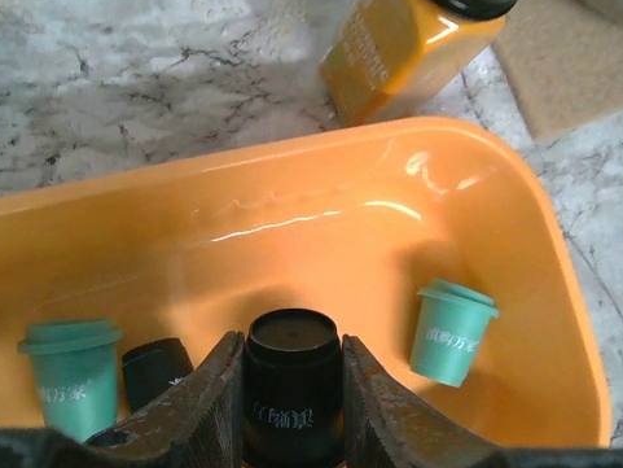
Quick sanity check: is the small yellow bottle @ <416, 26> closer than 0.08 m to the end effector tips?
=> No.
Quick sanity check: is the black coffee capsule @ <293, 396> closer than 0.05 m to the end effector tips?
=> Yes.
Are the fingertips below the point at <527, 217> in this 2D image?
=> Yes.
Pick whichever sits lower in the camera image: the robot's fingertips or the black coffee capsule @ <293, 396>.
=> The black coffee capsule @ <293, 396>.
